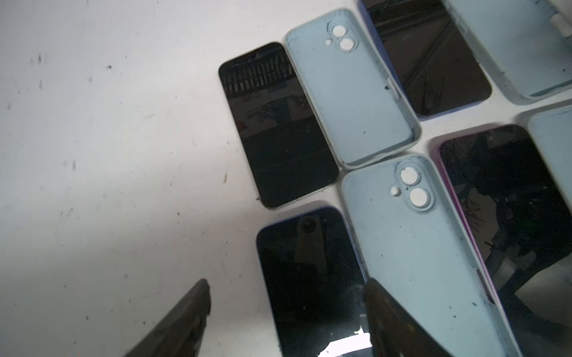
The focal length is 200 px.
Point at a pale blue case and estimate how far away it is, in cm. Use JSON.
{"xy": [366, 117], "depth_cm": 18.4}
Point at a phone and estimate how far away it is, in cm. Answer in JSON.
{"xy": [293, 164], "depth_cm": 17.3}
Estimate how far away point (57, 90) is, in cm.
22.7
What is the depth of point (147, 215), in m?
0.180
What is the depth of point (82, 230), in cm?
18.3
